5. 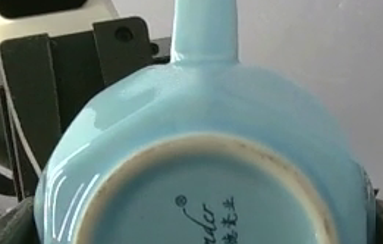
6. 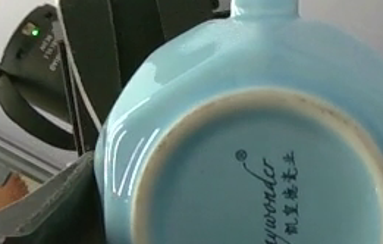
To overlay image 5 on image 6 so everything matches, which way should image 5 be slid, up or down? up
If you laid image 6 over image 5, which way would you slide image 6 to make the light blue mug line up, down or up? down
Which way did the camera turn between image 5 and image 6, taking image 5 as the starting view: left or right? left
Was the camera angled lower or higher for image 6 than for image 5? lower
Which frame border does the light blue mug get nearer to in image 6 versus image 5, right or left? right
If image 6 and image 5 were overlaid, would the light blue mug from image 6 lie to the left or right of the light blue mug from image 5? right
